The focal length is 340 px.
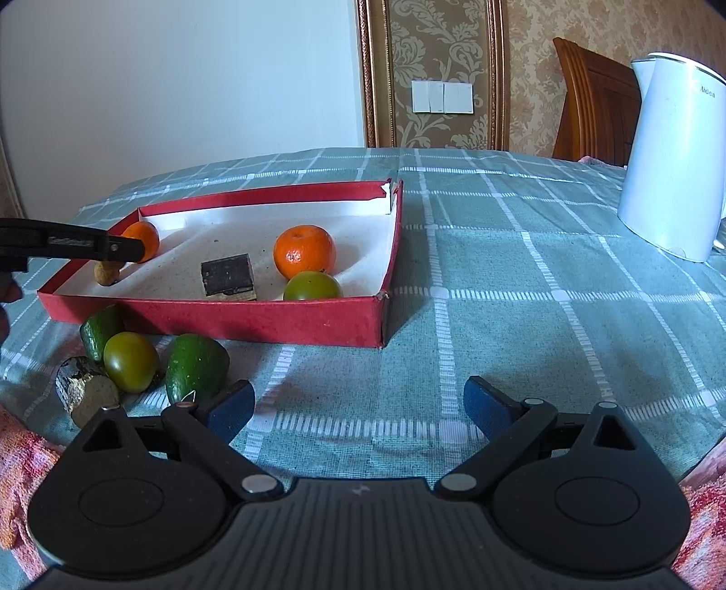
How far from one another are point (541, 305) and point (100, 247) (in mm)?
270

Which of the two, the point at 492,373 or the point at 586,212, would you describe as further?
the point at 586,212

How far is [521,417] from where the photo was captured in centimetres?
8.0

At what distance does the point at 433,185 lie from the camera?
1.346ft

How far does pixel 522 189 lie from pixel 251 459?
0.44 meters

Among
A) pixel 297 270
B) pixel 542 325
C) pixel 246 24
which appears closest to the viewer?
pixel 542 325

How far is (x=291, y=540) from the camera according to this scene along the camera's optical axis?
4.2cm

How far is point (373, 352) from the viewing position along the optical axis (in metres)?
0.19

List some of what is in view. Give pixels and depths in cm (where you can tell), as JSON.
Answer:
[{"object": "checked green cloth", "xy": [521, 282], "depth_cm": 23.1}, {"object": "kiwi", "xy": [106, 273], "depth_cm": 25.4}, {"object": "white electric kettle", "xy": [671, 159]}]

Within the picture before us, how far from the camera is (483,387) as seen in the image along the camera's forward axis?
11.5 cm

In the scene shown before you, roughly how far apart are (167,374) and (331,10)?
0.96 metres

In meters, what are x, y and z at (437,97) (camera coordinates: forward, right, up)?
(0.762, 0.204, 0.539)

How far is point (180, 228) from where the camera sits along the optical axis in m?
0.35

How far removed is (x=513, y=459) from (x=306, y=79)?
3.151 feet

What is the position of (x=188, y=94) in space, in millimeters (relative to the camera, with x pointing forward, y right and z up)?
(721, -471, 575)

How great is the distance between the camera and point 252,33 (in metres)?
0.66

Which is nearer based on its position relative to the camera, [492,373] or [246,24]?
[492,373]

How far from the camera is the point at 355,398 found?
0.527 feet
